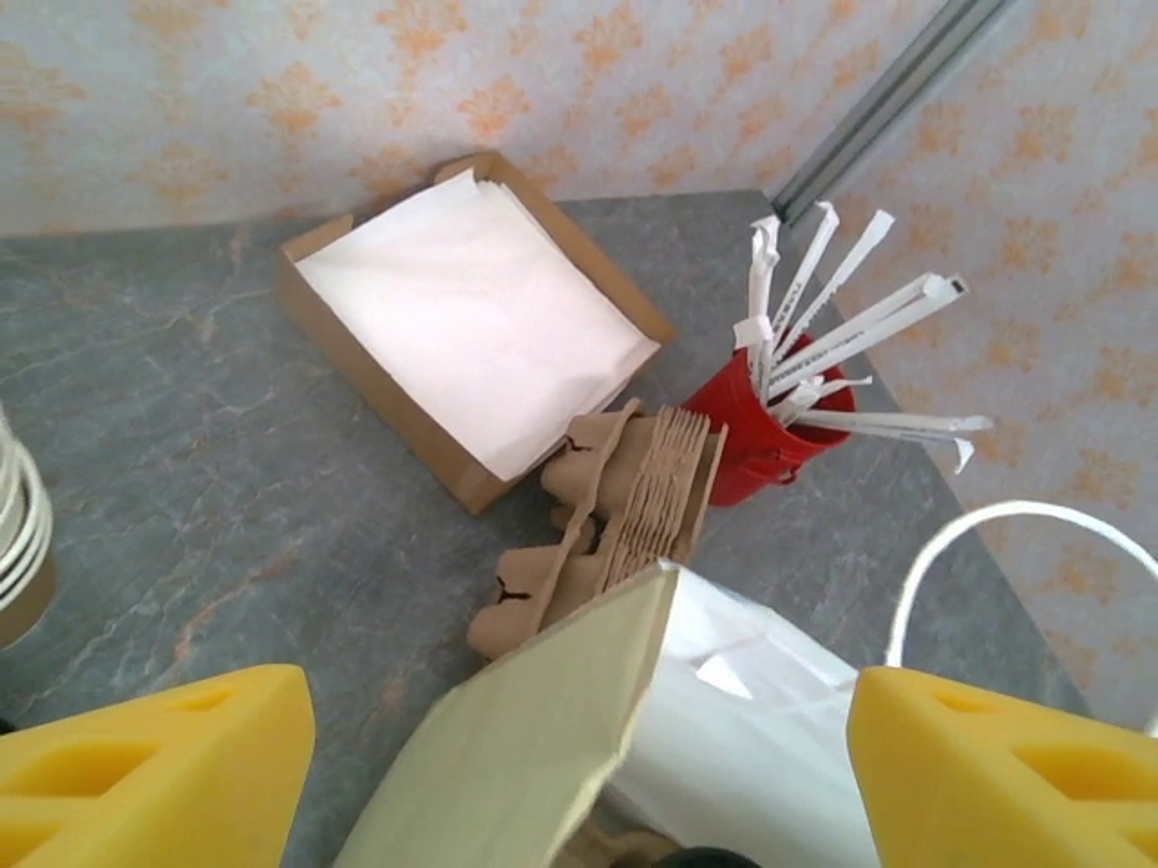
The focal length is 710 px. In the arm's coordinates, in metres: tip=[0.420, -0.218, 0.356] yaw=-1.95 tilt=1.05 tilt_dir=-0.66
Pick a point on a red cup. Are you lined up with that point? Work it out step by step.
Red cup: at (766, 452)
Spot straight below the gripper: (295, 812)
Offset right in the image ~ 0.254 m
Offset up in the image ~ 0.217 m
Image right, in the arm's axes = (cos(yaw), sin(yaw)) = (cos(-1.95), sin(-1.95)) = (-0.370, -0.929)
Image up, in the arm's axes = (-sin(yaw), cos(yaw)) = (0.929, -0.370)
Move = offset right * image right + offset up * image up = 0.254 * (-0.370, -0.929) + 0.217 * (0.929, -0.370) = (0.108, -0.316) m
Goal = tip + move = (0.420, -0.218) + (0.108, -0.316) = (0.528, -0.534) m
Distance to move = sqrt(0.108**2 + (-0.316)**2) = 0.334 m
Lined up (within 0.02 m)? 0.334 >= 0.02, so no
